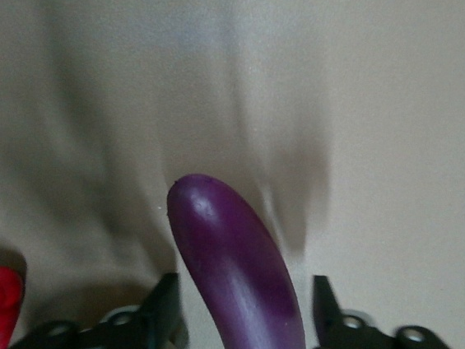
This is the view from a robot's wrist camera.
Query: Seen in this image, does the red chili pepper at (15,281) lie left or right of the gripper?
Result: left
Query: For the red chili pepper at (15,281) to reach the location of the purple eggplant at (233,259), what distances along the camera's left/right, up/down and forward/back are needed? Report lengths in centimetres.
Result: right 9.6 cm, up 1.2 cm, back 0.9 cm
